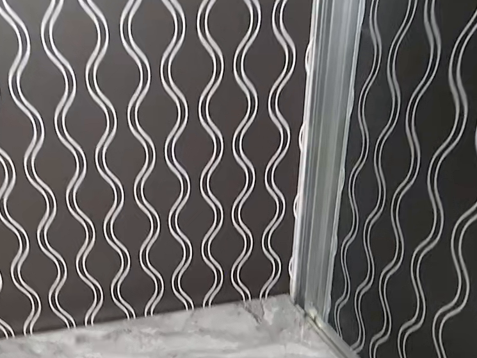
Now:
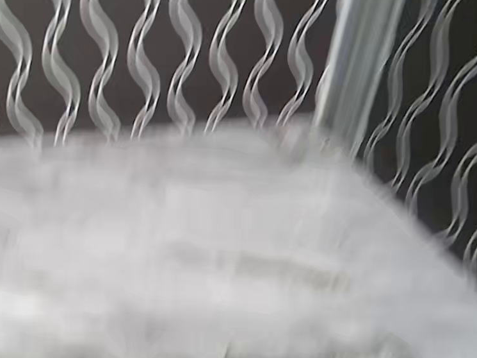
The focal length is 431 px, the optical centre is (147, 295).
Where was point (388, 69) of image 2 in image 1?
[338, 258]
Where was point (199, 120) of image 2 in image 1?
[196, 306]
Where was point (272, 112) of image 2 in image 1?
[253, 296]
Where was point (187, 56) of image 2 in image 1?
[185, 256]
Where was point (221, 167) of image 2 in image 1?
[215, 347]
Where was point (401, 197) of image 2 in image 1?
[364, 357]
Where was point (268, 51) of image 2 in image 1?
[245, 250]
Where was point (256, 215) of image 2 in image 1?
out of view
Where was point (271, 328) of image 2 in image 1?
out of view
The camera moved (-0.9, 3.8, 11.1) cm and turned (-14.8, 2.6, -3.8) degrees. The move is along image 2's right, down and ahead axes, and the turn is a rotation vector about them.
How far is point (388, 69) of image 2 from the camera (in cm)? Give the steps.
Same point in image 1: (338, 258)
Lens distortion: small, but non-square pixels can throw off triangulation
Depth ≈ 41.9 cm
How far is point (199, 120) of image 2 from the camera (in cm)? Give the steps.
Same point in image 1: (196, 306)
Lens distortion: small, but non-square pixels can throw off triangulation
Depth ≈ 46.9 cm
